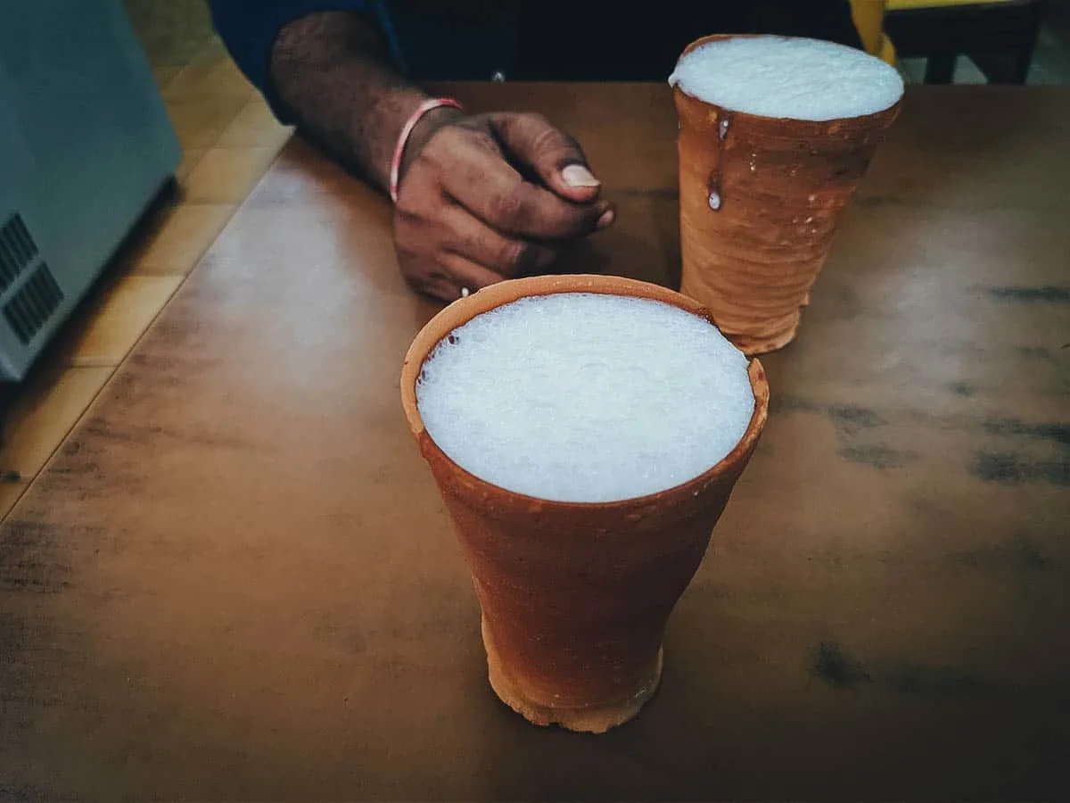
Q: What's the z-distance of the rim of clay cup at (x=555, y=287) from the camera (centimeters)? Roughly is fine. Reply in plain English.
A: The rim of clay cup at (x=555, y=287) lies at roughly 28 centimeters from the camera.
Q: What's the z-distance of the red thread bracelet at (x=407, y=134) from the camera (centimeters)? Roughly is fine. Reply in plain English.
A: The red thread bracelet at (x=407, y=134) lies at roughly 46 centimeters from the camera.
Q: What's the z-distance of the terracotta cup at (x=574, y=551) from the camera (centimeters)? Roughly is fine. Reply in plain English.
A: The terracotta cup at (x=574, y=551) lies at roughly 23 centimeters from the camera.
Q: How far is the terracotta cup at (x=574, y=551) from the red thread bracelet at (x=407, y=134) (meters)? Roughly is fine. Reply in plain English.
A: The distance of the terracotta cup at (x=574, y=551) from the red thread bracelet at (x=407, y=134) is about 0.28 meters.
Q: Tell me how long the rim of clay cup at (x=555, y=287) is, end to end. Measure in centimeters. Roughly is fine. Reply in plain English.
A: The estimate for the length of the rim of clay cup at (x=555, y=287) is 9 centimeters.
